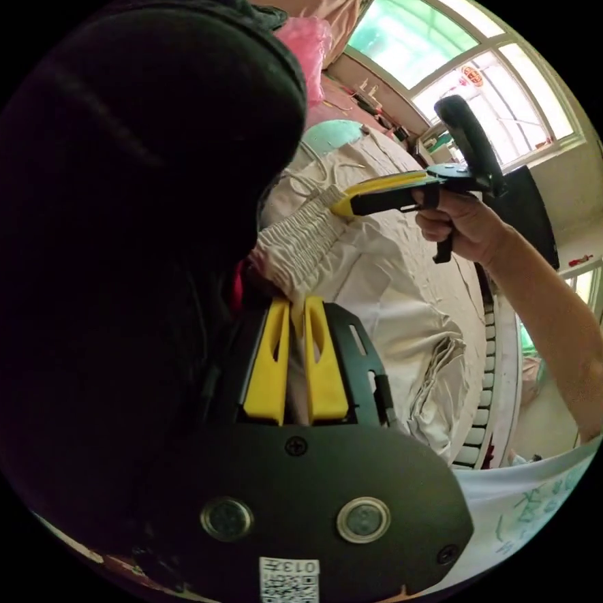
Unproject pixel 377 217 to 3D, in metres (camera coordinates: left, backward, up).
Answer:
(-0.155, -0.349, 0.169)

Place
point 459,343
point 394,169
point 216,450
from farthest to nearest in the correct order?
point 394,169
point 459,343
point 216,450

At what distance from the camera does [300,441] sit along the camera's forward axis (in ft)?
0.159

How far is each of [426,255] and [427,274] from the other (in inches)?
2.33

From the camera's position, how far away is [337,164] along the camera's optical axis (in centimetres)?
32.2

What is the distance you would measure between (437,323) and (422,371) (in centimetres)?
10.4

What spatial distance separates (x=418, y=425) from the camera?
0.280 m

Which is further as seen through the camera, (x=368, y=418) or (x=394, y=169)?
(x=394, y=169)

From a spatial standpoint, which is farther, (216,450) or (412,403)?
(412,403)

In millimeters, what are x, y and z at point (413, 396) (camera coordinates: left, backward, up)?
(-210, -299, -179)

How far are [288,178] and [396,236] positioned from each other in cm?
26.7

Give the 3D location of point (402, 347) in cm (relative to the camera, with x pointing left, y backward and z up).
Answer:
(-17.0, -29.3, -7.7)

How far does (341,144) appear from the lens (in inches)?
14.05

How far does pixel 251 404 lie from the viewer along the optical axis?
0.207 ft

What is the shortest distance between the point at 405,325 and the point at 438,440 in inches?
11.12

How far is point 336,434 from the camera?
0.163 feet

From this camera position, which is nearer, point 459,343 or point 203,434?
point 203,434

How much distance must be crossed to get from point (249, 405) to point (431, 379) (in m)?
0.405

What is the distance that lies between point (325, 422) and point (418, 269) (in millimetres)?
455

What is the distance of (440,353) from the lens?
353 mm

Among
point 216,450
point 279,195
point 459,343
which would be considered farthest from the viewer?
point 459,343

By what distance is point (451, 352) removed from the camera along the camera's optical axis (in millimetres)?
343

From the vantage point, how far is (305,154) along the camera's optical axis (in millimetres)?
285
